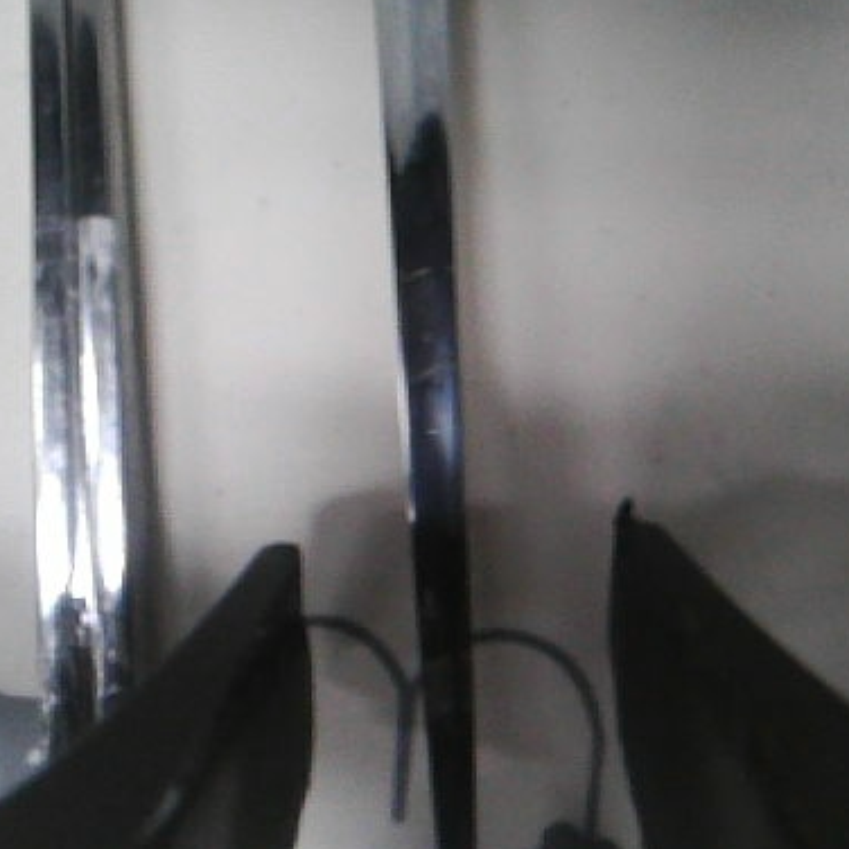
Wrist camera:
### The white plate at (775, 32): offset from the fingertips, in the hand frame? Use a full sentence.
Reaching the white plate at (775, 32) means the fingers travel 3.4 cm to the right, 5.6 cm up and 3.1 cm forward.

